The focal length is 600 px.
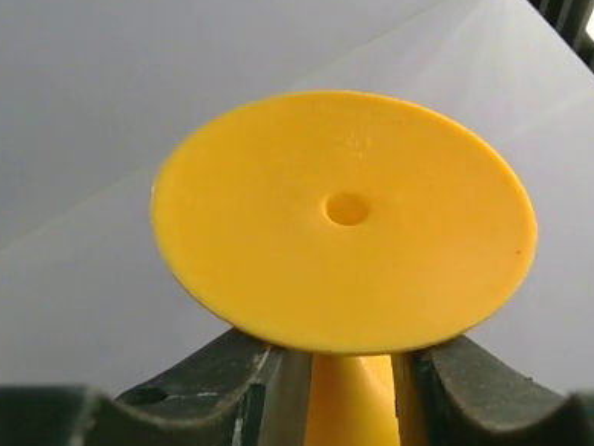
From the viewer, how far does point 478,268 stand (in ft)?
0.36

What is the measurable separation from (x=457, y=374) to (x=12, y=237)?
951 mm

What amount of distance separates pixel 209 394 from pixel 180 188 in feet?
0.19

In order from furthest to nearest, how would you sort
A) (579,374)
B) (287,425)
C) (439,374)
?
(579,374), (287,425), (439,374)

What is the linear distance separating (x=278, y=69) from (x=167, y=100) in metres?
0.16

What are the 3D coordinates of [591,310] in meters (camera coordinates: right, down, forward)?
(0.355, 0.106, 0.689)

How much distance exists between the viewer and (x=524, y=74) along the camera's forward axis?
80.9 cm

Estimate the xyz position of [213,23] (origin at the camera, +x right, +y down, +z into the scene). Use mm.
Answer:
(-99, -240, 728)

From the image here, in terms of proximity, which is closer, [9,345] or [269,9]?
[269,9]

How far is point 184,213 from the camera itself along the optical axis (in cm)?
12.2

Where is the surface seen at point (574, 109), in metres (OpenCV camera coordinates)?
(0.376, -0.154, 0.773)

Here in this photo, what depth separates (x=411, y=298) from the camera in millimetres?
106

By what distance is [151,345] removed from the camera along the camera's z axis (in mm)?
829

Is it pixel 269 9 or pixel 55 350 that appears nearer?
pixel 269 9

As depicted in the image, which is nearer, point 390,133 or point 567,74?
point 390,133

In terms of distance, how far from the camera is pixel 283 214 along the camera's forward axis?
121mm

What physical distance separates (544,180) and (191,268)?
72.9 cm

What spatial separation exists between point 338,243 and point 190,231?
0.094ft

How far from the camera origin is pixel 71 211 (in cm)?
93.0

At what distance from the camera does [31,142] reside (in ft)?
2.52

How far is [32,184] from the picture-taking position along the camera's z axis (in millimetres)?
840

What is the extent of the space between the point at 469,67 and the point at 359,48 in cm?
16.8

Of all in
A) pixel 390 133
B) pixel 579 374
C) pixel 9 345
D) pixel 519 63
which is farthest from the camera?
pixel 9 345
